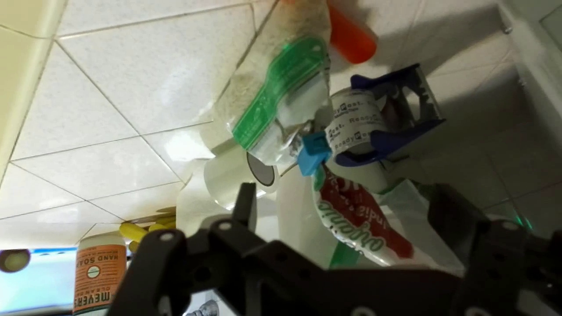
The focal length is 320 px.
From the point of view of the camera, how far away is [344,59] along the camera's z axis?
0.24m

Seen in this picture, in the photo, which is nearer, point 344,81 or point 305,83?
point 305,83

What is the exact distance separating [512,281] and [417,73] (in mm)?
214

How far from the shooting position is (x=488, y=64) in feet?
0.96

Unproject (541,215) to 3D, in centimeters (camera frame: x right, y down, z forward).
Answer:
(33.7, 7.4, 42.1)

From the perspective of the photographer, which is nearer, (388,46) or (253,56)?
(253,56)

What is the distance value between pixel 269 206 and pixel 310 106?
12.65 inches

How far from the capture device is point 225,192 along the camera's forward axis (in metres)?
0.30

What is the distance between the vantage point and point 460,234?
5.28 inches

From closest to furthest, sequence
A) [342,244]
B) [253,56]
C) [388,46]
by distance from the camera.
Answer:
[253,56], [388,46], [342,244]

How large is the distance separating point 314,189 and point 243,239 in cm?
9.6

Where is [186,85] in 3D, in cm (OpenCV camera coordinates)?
(-7.0, -5.3, 23.2)

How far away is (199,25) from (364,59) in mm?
117

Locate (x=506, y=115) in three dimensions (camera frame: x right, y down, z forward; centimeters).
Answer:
(27.8, -5.5, 40.2)

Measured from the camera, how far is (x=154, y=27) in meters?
0.18

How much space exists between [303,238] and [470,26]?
0.24m

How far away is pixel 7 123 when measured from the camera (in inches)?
8.84

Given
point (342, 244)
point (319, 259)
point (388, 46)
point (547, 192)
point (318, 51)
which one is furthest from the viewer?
point (547, 192)

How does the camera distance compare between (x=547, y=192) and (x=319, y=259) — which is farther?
(x=547, y=192)

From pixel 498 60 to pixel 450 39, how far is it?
0.249 ft

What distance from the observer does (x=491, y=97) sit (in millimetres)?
351

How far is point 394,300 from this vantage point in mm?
83

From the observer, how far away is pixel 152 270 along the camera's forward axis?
0.299 ft
